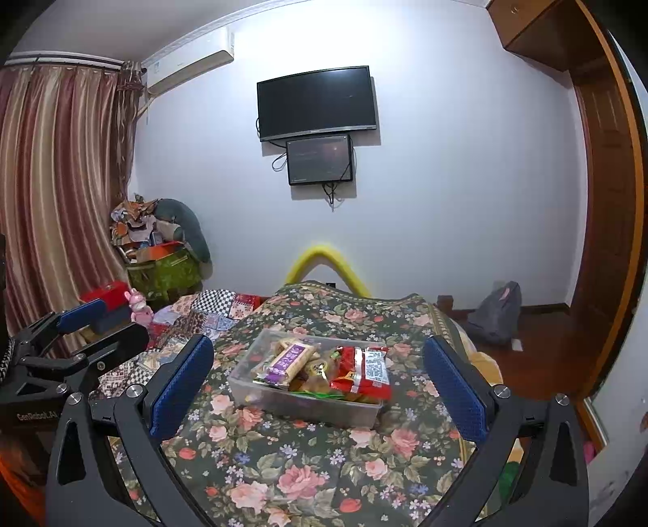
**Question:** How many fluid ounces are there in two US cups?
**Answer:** There are 16 US fluid ounces in two US cups.

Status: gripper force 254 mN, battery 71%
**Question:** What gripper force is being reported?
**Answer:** The reported gripper force is 254 mN.

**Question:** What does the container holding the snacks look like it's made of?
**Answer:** It looks like it's made of clear plastic.

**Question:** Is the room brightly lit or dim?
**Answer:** The room is fairly brightly lit, with the white wall looking especially light.

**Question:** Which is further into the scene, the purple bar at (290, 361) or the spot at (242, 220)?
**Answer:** spot at (242, 220)

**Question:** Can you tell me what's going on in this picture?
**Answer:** A gripper with blue pads reaches toward a plastic box of packaged snacks on a floral-covered bed, in a room with striped curtains and a wall-mounted screen.

